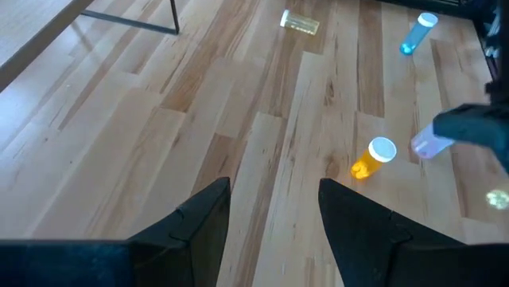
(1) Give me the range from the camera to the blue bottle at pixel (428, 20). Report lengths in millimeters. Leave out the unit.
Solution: 385
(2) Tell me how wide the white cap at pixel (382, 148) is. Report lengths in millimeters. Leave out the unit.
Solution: 27
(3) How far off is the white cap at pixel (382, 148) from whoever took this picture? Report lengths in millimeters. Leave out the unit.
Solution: 263
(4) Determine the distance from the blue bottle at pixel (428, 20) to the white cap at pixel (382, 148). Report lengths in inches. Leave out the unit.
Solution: 10.3
